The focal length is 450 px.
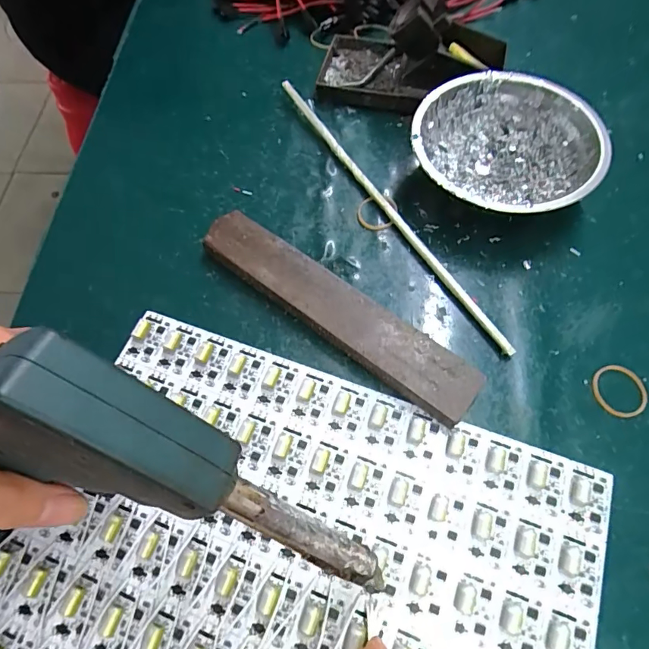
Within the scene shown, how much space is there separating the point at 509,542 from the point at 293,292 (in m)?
0.181

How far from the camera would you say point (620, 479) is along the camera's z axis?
0.793 feet

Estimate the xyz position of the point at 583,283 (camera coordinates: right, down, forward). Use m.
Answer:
(0.168, -0.026, 0.292)

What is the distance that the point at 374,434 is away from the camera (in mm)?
255

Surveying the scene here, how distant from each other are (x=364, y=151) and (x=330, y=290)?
13.4 cm

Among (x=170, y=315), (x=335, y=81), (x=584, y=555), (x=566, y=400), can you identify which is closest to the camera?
(x=584, y=555)

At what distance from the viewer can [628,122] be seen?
13.72 inches

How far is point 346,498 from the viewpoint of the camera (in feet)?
0.789

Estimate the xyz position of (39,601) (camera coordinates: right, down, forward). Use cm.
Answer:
(-14.4, 13.9, 22.6)

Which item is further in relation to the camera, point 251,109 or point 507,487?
point 251,109

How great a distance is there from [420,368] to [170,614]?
0.180 metres

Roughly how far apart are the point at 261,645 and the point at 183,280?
21.9 centimetres

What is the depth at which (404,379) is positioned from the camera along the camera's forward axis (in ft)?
0.827

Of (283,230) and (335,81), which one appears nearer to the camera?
(283,230)

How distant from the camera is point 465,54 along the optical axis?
33.7 cm

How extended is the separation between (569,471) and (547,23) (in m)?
0.386

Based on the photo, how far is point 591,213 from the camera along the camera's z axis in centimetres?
31.4

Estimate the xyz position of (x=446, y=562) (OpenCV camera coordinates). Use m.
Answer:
(0.062, 0.120, 0.227)

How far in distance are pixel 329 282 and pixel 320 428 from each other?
0.296 feet

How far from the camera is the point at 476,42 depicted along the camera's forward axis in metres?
0.336

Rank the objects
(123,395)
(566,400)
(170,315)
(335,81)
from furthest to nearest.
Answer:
(335,81) > (170,315) > (566,400) > (123,395)

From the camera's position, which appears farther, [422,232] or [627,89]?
[627,89]

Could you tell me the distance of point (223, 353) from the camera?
28.0cm
